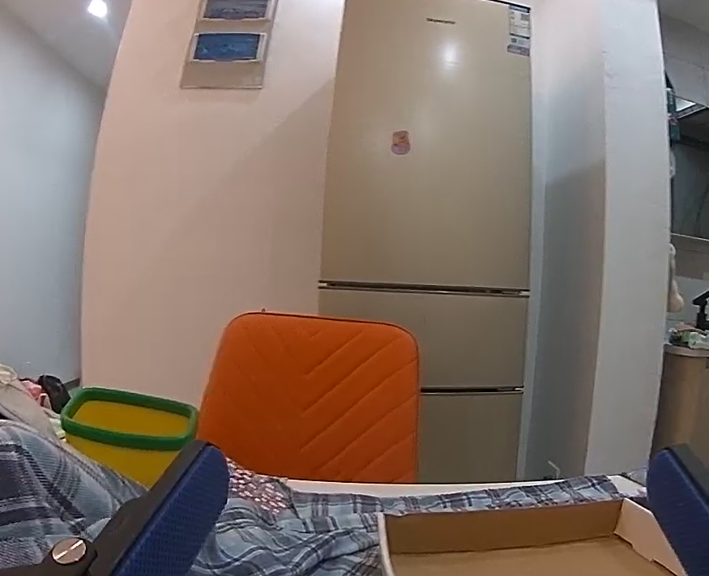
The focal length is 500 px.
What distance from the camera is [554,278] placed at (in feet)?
5.276

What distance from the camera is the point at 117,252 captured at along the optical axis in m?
1.683

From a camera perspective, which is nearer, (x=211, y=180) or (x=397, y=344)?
(x=397, y=344)

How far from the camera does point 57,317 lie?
3.051 metres

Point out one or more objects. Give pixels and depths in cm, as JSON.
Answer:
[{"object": "tall beige refrigerator", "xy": [432, 215], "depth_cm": 118.7}]

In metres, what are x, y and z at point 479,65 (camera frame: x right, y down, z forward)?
(0.311, -0.591, 1.190)

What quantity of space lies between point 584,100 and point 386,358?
3.898ft

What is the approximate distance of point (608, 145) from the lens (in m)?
1.276

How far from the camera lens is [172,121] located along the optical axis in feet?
5.519

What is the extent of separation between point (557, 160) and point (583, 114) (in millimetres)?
227

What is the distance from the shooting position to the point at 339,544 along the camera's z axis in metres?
0.397

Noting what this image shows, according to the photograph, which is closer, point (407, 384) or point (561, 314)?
point (407, 384)

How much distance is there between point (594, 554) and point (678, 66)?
2222 millimetres

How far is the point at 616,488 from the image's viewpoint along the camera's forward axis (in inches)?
20.08

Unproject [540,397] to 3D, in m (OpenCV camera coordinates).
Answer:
(0.652, 0.390, 1.645)

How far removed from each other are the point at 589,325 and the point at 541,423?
1.564ft

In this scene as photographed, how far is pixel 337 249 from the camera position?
118.4 centimetres

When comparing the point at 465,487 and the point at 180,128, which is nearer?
the point at 465,487
